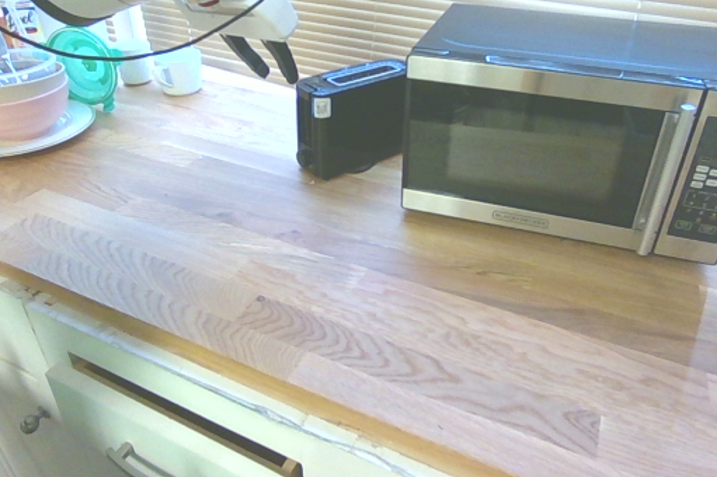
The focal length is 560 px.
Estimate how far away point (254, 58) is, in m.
0.82
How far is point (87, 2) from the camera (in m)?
0.57
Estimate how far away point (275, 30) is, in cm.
68.3
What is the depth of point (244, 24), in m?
0.71
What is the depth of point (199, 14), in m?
0.76
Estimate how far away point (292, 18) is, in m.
0.69
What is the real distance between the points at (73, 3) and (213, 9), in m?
0.19
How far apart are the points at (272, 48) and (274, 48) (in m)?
0.003
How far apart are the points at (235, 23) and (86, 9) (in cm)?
18.7
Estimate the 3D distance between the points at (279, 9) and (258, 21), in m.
0.04
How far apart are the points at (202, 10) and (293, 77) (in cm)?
14.9
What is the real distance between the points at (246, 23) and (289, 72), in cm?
9.7
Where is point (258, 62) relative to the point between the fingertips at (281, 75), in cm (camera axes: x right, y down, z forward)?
-3.4, -1.9, 0.4
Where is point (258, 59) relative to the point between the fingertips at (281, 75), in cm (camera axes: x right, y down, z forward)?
-3.4, -2.3, 0.2
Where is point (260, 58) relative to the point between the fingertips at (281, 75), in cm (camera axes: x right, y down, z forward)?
-3.2, -2.6, 0.4
